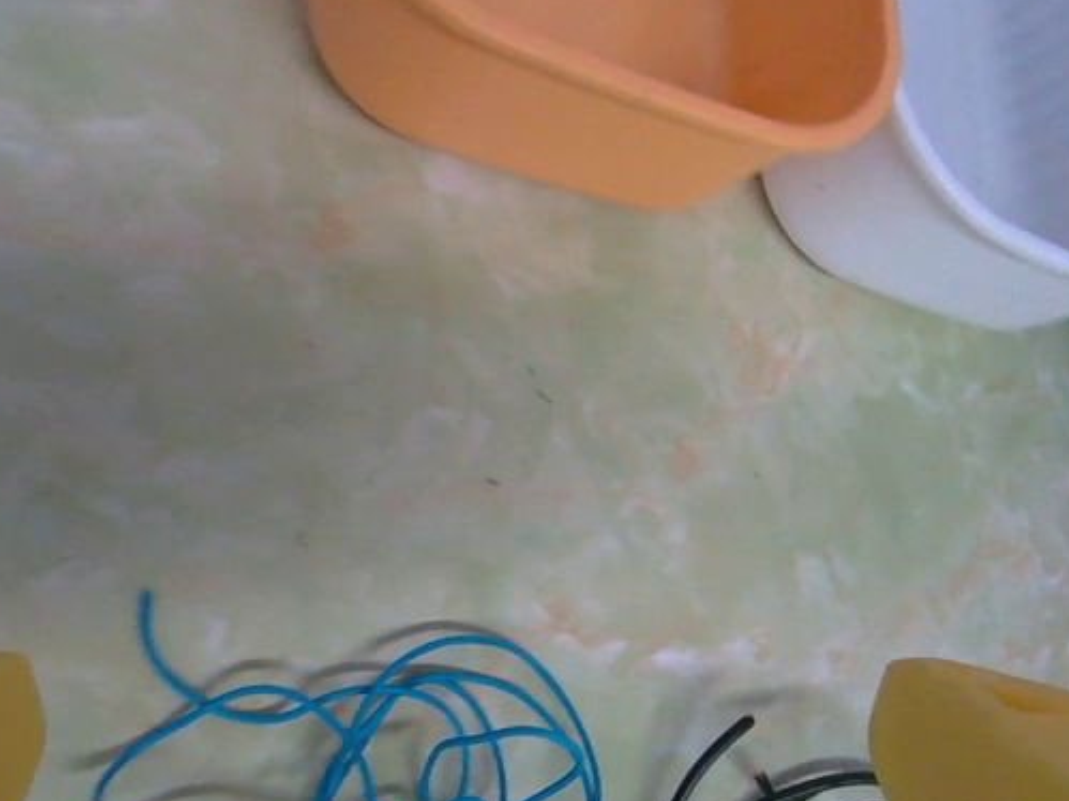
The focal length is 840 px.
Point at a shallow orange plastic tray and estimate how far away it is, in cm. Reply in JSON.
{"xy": [633, 37], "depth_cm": 28.1}
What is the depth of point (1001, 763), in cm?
7.4
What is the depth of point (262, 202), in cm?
21.8
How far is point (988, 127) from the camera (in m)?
0.357
